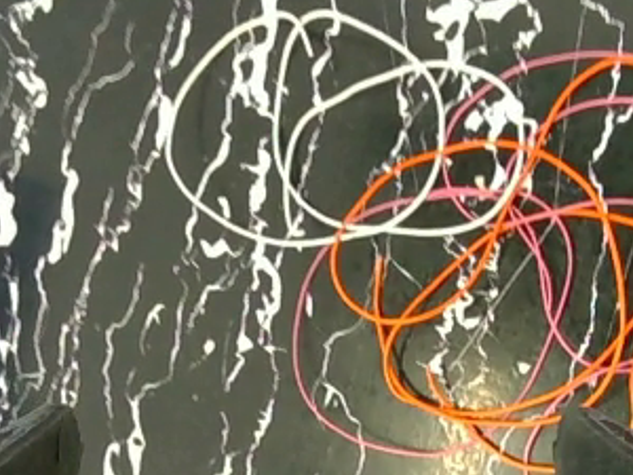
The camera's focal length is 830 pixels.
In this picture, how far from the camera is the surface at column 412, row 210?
~350 mm
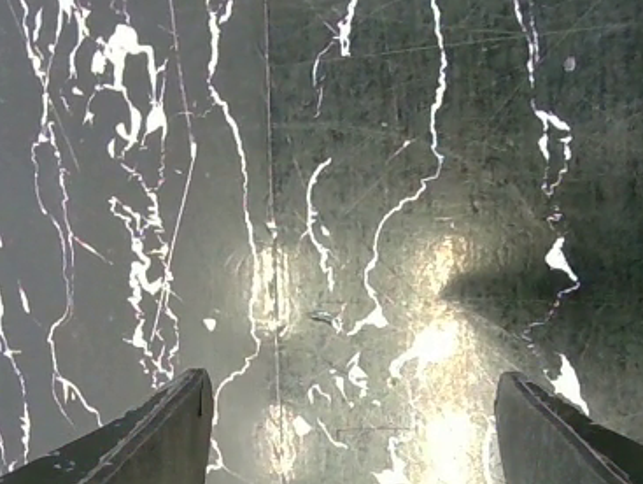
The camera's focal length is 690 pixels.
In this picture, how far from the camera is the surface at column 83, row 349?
~281 mm
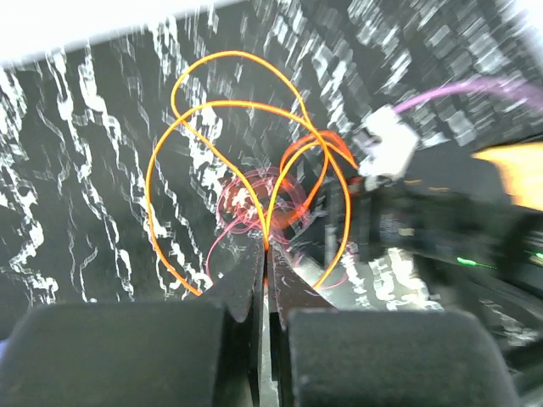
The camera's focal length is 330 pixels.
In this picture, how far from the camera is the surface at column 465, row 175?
~241 mm
